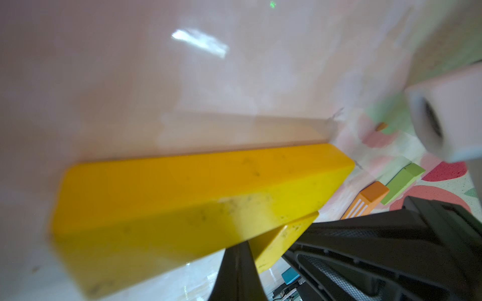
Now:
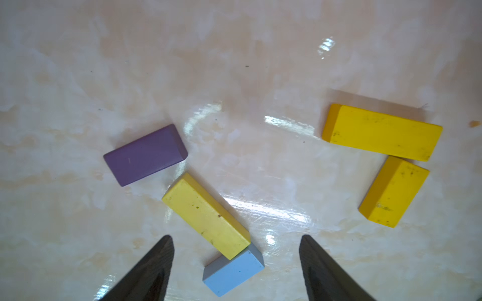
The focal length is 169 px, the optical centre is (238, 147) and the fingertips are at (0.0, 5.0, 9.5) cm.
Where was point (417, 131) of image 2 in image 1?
[317, 187]
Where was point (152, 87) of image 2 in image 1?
out of view
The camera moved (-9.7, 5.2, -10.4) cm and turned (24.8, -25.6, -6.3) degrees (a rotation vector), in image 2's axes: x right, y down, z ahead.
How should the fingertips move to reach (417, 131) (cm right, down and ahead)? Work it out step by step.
Same point in image 1: (317, 187)
Lens distortion: small
With the camera's turn undone = (317, 187) rotated by (-24.8, 25.6, 6.3) degrees = (489, 358)
Shift in y = 358 - 131 = 227 px
Pixels from centre = 358 - 147 = 211 px
Depth = (focal length * move down - pixels from centre * move ahead) / shift = (169 * 5.2 - 211 * (-10.4)) / 227 = (878.8 - (-2194.4)) / 227 = 3073.2 / 227 = 13.5 cm
Right of the camera = (x - centre x) * depth / focal length = (417 - 238) * 13.5 / 169 = 14.3 cm
Down from the camera = (y - centre y) * depth / focal length = (131 - 147) * 13.5 / 169 = -1.3 cm
Offset = (right, down, depth) - fingertips = (14.3, -1.3, 13.5) - (0.0, 5.0, 9.5) = (14.3, -6.3, 4.0) cm
Between the fingers? no
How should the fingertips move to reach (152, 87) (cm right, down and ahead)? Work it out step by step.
Same point in image 1: out of view, so can't triangulate
Depth by eye ~ 13.8 cm
Right of the camera ~ -7.0 cm
Down from the camera ~ -4.6 cm
Offset = (right, down, depth) - fingertips = (-7.0, -4.6, 13.8) - (0.0, 5.0, 9.5) = (-7.0, -9.6, 4.3) cm
Between the fingers? no
